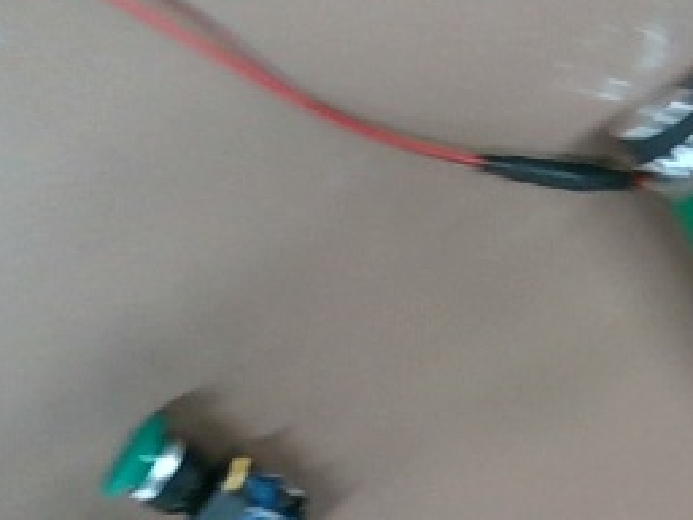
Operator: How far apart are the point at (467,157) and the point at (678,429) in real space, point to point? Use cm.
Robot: 15.1 centimeters
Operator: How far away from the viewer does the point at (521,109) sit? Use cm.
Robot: 39.5 centimeters
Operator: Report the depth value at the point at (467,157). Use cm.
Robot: 40.0 centimeters
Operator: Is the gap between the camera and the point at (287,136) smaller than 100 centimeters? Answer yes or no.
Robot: Yes
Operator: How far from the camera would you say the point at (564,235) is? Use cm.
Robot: 41.0 centimeters
